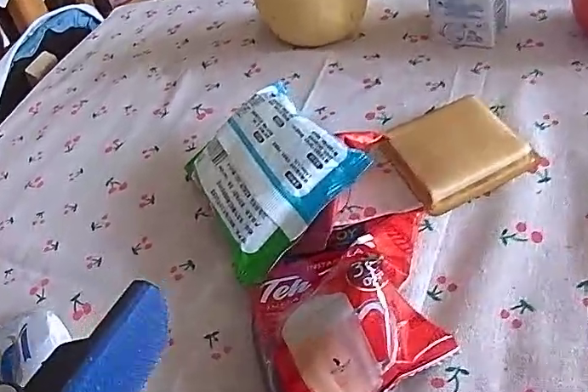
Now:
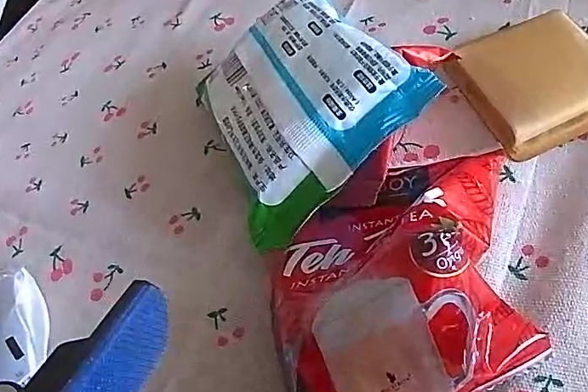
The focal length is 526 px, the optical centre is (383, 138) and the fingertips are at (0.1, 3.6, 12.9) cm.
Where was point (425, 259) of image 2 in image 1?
[356, 279]
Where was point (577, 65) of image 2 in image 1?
[484, 139]
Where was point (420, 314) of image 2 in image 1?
[354, 317]
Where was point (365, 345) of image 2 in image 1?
[318, 341]
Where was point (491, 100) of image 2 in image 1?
[414, 170]
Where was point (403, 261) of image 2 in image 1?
[342, 283]
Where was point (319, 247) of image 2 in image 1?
[286, 282]
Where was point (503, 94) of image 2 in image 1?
[424, 165]
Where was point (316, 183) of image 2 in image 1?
[282, 235]
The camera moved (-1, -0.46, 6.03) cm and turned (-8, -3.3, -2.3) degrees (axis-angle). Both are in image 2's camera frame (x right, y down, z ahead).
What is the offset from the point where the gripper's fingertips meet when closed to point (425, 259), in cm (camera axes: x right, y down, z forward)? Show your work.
In image 1: (356, 279)
Lens distortion: small
Without the rotation = (356, 279) rotated by (8, 3.3, 2.3) degrees = (383, 202)
Parallax in y = 202 − 259 = -57 px
Pixels from centre = 202 − 138 = 64 px
Depth = (focal length × move down − pixels from centre × move ahead) / parallax = (526 × (-0.46) − 64 × 6.03) / (-57) = (-241.96 − 385.92) / (-57) = -627.88 / (-57) = 11.0 cm
Right of the camera = (x − centre x) × depth / focal length = (425 − 383) × 11.0 / 526 = 0.9 cm
Down from the camera = (y − centre y) × depth / focal length = (259 − 138) × 11.0 / 526 = 2.5 cm
From the fingertips = (right, down, depth) − fingertips = (0.9, 2.5, 11.0) − (0.1, 3.6, 12.9) = (0.8, -1.1, -1.9) cm
Between the fingers? maybe
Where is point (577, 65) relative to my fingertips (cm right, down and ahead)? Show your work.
In image 1: (484, 139)
Lens distortion: too large to triangulate
Estimated depth ≈ 19.0 cm
Right of the camera ≈ 7.4 cm
Down from the camera ≈ -2.8 cm
From the fingertips = (right, down, depth) − fingertips = (7.4, -2.8, 19.0) − (0.1, 3.6, 12.9) = (7.3, -6.4, 6.1) cm
Between the fingers? no
